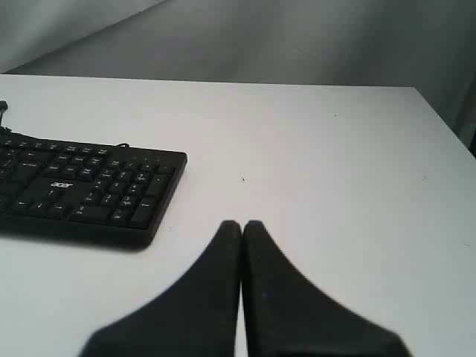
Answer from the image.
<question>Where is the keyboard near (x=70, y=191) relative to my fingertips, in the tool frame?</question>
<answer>Left 0.170 meters / down 0.084 meters / forward 0.244 meters</answer>
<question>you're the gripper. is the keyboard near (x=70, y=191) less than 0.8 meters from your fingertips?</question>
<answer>Yes</answer>
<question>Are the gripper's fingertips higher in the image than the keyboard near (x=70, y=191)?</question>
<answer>No</answer>
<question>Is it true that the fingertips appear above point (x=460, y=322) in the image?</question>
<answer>Yes</answer>
